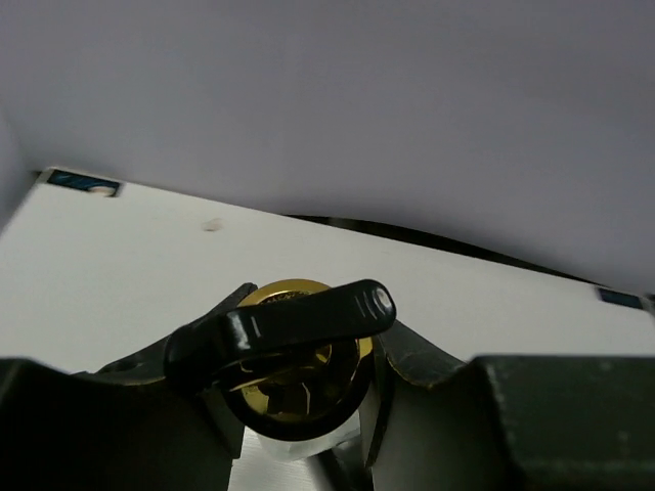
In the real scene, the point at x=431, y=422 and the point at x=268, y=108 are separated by 53.9 cm, point to point.
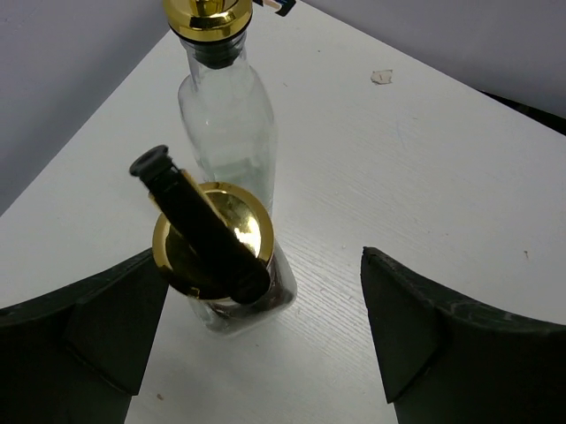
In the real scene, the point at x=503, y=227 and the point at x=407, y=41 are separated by 26.1 cm, point to point.
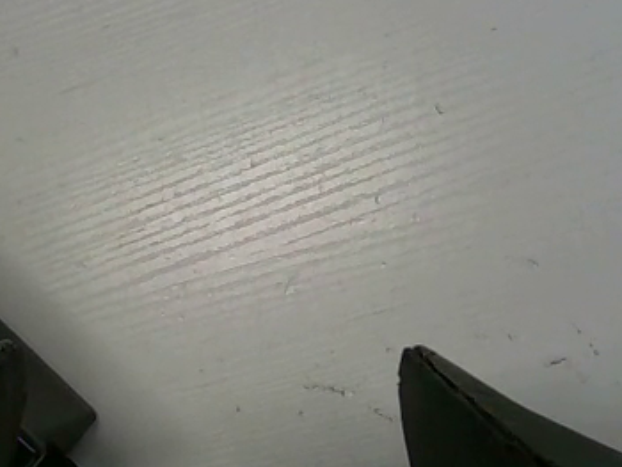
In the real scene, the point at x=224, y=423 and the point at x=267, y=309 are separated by 4.7 cm, point to point.
